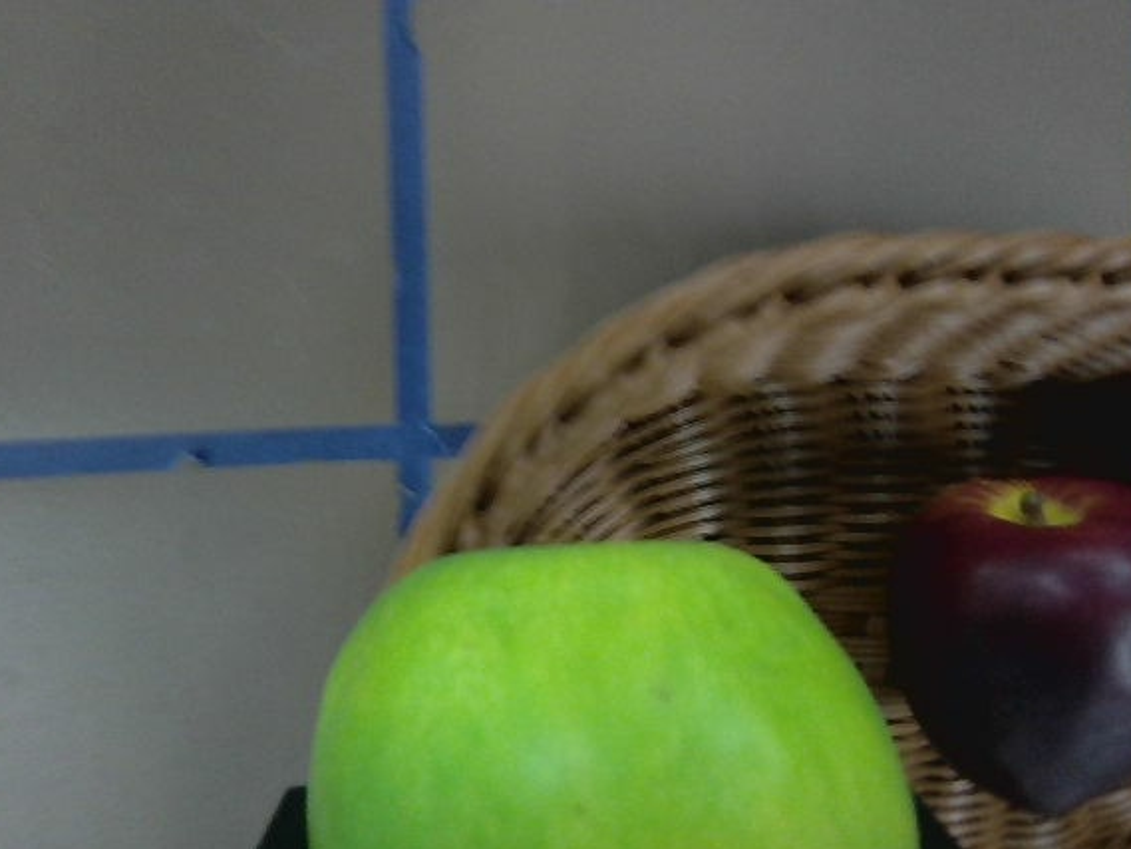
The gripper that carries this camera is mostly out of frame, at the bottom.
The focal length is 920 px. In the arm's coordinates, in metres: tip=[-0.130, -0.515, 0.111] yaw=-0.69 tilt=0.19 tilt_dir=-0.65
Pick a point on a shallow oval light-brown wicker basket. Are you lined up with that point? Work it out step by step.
Shallow oval light-brown wicker basket: at (776, 406)
Where the gripper would land: (588, 810)
Error right in the image ~ 0.079 m
Error up in the image ~ 0.065 m
Image right, in the arm's axes = (cos(yaw), sin(yaw)) = (cos(-0.69), sin(-0.69)) = (0.771, -0.637)
Image up, in the arm's axes = (-sin(yaw), cos(yaw)) = (0.637, 0.771)
Move = error right * image right + error up * image up = 0.079 * (0.771, -0.637) + 0.065 * (0.637, 0.771) = (0.102, 0.000) m
New position = tip + move = (-0.130, -0.515) + (0.102, 0.000) = (-0.028, -0.515) m
Length of the move = sqrt(0.102**2 + 0.000**2) = 0.102 m
Lined up (within 0.02 m)? 0.102 >= 0.02, so no
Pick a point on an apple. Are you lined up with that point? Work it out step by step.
Apple: at (589, 746)
Where the gripper would land: (588, 810)
Error right in the image ~ -0.006 m
Error up in the image ~ 0.021 m
Image right, in the arm's axes = (cos(yaw), sin(yaw)) = (cos(-0.69), sin(-0.69)) = (0.771, -0.637)
Image up, in the arm's axes = (-sin(yaw), cos(yaw)) = (0.637, 0.771)
Move = error right * image right + error up * image up = -0.006 * (0.771, -0.637) + 0.021 * (0.637, 0.771) = (0.009, 0.020) m
New position = tip + move = (-0.130, -0.515) + (0.009, 0.020) = (-0.121, -0.495) m
Length of the move = sqrt(0.009**2 + 0.020**2) = 0.022 m
Lined up (within 0.02 m)? 0.022 >= 0.02, so no
